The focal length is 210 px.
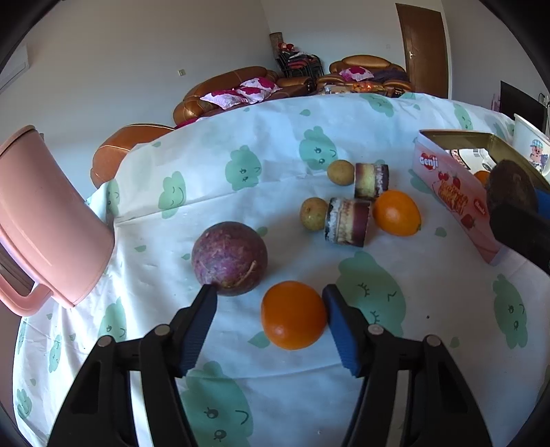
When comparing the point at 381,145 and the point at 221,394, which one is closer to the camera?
the point at 221,394

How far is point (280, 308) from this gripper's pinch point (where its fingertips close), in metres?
0.031

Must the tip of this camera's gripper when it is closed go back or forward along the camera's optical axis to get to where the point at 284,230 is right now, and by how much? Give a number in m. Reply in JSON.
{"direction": "forward", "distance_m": 0.044}

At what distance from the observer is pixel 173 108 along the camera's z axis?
2.012 metres

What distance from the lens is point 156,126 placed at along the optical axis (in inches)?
36.88

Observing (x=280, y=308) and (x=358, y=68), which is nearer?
(x=280, y=308)

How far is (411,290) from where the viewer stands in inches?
4.45

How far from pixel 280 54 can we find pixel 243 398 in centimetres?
441.7

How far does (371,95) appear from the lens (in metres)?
0.229

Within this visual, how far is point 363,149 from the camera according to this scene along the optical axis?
0.741 ft

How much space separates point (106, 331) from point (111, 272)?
0.081m

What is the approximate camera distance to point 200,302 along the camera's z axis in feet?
0.315

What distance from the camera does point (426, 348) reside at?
55mm

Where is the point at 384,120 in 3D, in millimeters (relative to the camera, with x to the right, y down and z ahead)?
(152, -152, 216)

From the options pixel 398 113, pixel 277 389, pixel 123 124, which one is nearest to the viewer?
pixel 277 389

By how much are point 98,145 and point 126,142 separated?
1.139 meters

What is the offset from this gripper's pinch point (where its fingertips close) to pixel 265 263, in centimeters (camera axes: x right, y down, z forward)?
(-0.2, -1.7, 0.0)

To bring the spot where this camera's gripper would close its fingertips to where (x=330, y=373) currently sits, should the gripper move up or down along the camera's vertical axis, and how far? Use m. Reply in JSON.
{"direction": "down", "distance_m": 0.042}

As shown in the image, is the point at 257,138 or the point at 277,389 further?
the point at 257,138

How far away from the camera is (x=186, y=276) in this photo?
6.39 inches

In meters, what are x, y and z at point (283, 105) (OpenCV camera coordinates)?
(0.018, -0.171, 0.239)

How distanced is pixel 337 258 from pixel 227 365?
104 mm

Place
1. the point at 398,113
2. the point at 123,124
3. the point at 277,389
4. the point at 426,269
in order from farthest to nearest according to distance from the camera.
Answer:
the point at 123,124 → the point at 398,113 → the point at 426,269 → the point at 277,389

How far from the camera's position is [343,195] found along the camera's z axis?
18.8cm

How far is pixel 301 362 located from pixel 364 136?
25.4 centimetres

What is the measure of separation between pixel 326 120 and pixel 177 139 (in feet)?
0.662

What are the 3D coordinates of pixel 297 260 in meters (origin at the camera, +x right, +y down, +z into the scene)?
(0.021, 0.018, 0.152)
